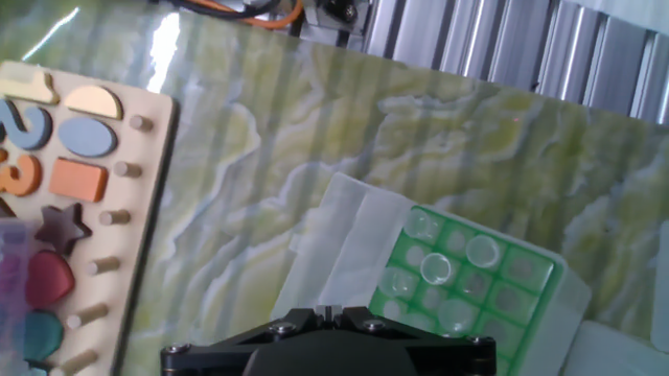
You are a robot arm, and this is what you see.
distance from camera to pixel (x=224, y=314)?
Answer:
That's 14.9in.
Roughly how far is pixel (x=222, y=145) from pixel (x=140, y=47) in the actual scene?
Answer:
4.2in or so.
What's the distance to pixel (x=222, y=145) from the camera position?
Answer:
Close to 15.1in.
Checking: how far is pixel (x=114, y=86) from pixel (x=230, y=242)?
Answer:
It's about 6.2in.
